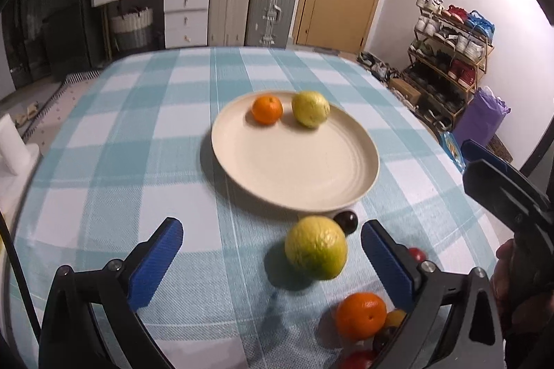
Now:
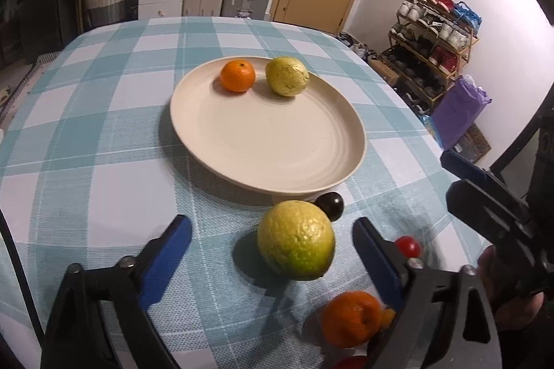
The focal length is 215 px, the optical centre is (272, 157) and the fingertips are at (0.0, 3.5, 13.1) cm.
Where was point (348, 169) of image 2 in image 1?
[363, 189]
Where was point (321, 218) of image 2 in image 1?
[336, 229]
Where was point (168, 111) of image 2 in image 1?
[209, 141]
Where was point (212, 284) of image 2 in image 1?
[246, 284]
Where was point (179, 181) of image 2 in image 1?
[220, 201]
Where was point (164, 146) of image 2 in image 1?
[205, 172]
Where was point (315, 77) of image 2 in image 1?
[335, 108]
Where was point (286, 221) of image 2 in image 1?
[307, 231]
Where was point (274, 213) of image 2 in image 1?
[298, 226]
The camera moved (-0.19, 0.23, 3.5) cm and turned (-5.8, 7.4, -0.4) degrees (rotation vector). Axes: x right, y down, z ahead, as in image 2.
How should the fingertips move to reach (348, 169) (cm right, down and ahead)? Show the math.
In image 1: (363, 189)
Lens distortion: too large to triangulate
Depth by eye ≈ 18.1 cm
Right of the camera ≈ 6.7 cm
Down from the camera ≈ 1.0 cm
From the fingertips = (right, down, depth) − fingertips = (6.7, 1.0, 18.1) − (0.0, 3.5, 13.1) = (6.7, -2.5, 5.0) cm
Between the fingers? no
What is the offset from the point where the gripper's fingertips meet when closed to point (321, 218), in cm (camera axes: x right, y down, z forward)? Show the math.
In image 1: (336, 229)
Lens distortion: too large to triangulate
Depth by eye ≈ 11.6 cm
Right of the camera ≈ 2.8 cm
Down from the camera ≈ 3.5 cm
From the fingertips = (right, down, depth) − fingertips = (2.8, 3.5, 11.6) − (0.0, 3.5, 13.1) = (2.8, 0.0, -1.5) cm
Between the fingers? maybe
